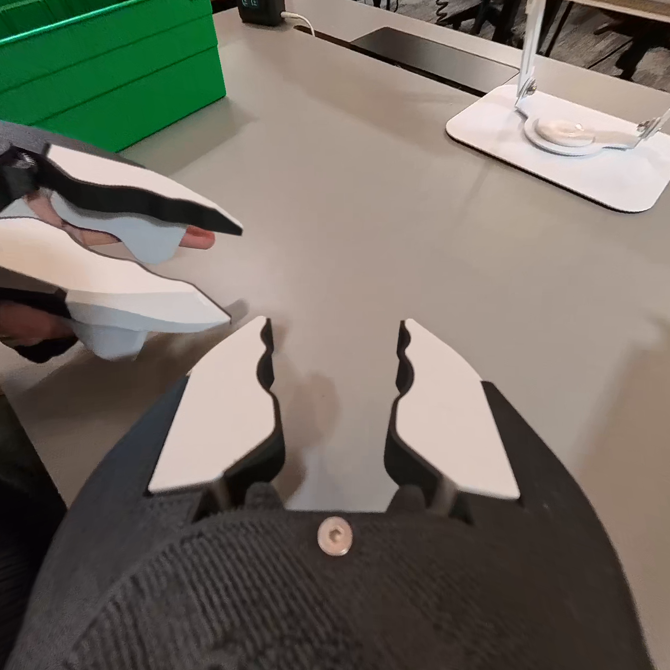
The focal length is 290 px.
How far away from the viewer does the spot at (x=99, y=217) sit? Give it in metres. -> 0.159 m
How far away does the spot at (x=41, y=501) sit from the point where this was shot? Give it in metres. -> 0.198 m
Could you estimate how far the spot at (x=396, y=79) is from the camera? Give it in metres. -> 0.413 m
What is the distance between the camera and the spot at (x=57, y=369)? Give it in metres. -> 0.205 m
For the spot at (x=577, y=369) and the spot at (x=206, y=175), whose distance to the camera is larger? -> the spot at (x=206, y=175)
How far is the spot at (x=307, y=263) from me, looking through this camera? Give it in metres. -> 0.251 m
